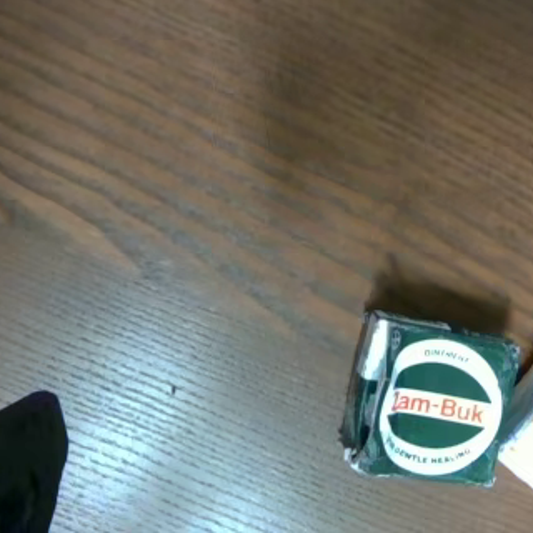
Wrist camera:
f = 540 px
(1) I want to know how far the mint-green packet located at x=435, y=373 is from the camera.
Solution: 8.6 in
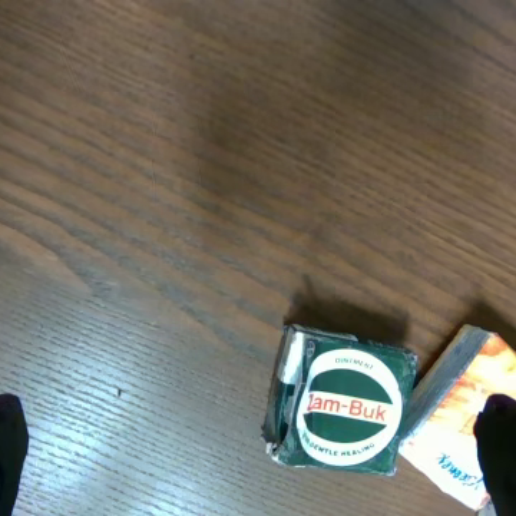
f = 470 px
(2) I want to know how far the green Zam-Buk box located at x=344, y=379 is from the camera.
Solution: 8.4 in
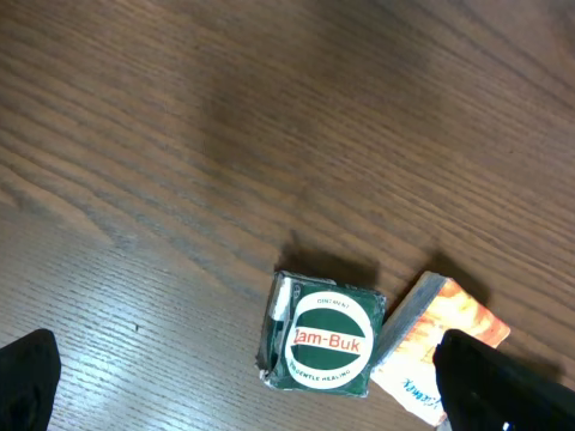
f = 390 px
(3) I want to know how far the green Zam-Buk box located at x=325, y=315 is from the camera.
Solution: 8.4 in
